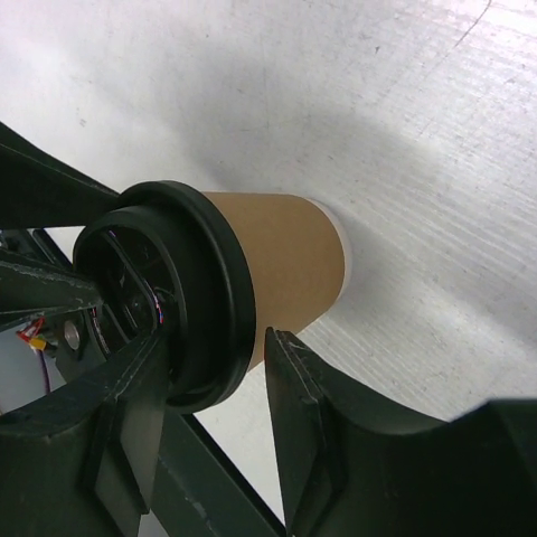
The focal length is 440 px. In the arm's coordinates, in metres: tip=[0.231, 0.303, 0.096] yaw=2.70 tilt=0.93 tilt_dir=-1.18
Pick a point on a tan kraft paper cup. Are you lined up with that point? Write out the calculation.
Tan kraft paper cup: at (292, 239)
Spot straight below the gripper: (210, 322)
Gap right in the image: about 0.000 m
Gap up in the image: about 0.021 m
Image right, in the arm's axes = (cos(yaw), sin(yaw)) = (cos(2.70), sin(2.70)) = (-0.904, 0.427)
Image up, in the arm's axes = (-sin(yaw), cos(yaw)) = (-0.427, -0.904)
Move = gap right * image right + gap up * image up = 0.000 * (-0.904, 0.427) + 0.021 * (-0.427, -0.904) = (-0.009, -0.019) m
New position = tip + move = (0.231, 0.303) + (-0.009, -0.019) = (0.222, 0.284) m
Length of the move = sqrt((-0.009)^2 + (-0.019)^2) = 0.021 m
Lined up (within 0.02 m)? 0.021 >= 0.02, so no
